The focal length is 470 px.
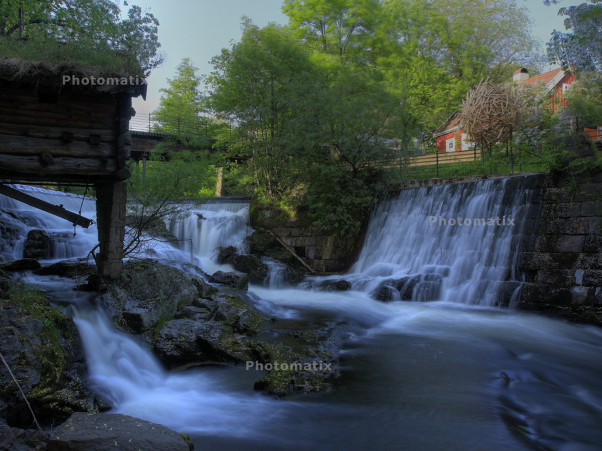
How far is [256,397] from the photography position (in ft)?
21.4

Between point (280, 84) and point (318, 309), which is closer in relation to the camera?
point (318, 309)

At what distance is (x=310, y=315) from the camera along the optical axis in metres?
11.3

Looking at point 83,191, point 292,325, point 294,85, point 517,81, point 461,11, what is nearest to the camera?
point 292,325

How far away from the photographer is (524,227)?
474 inches

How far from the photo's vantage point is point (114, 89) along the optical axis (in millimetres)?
8057

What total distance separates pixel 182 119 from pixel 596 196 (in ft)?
85.4

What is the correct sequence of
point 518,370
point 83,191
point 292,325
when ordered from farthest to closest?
point 83,191 → point 292,325 → point 518,370

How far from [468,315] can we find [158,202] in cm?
762

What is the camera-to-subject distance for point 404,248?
15.1m

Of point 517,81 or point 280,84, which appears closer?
point 280,84

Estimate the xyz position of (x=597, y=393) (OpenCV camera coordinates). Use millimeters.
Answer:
(4313, 2441, 6894)

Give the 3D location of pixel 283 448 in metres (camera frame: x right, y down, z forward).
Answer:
(-0.20, 2.55, 5.32)

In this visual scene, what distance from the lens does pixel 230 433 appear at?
5632 mm

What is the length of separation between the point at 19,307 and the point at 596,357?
9.49m

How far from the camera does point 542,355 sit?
8.35m

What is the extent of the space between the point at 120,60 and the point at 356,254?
10.7 metres

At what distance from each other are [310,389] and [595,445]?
11.3 ft

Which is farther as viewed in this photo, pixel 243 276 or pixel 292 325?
pixel 243 276

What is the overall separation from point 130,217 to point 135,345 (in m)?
3.71

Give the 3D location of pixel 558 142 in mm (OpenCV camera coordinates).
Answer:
(6468, -2091, 11894)

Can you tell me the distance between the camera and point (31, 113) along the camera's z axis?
810 centimetres

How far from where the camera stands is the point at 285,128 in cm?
1818
